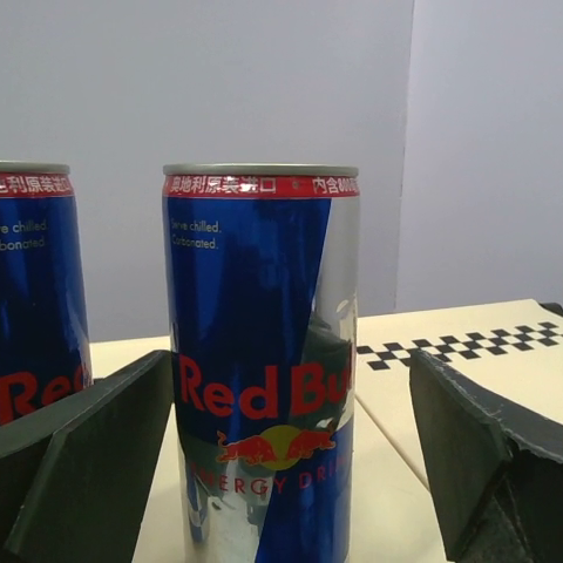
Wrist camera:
distance left right from fingers to the can at [263, 235]?
-> Left: 0.3 centimetres.
How far away does the can at [263, 235] sit from the point where this was shot?
A: 6.7 centimetres
B: 14.4 centimetres
C: 9.9 centimetres
-> C
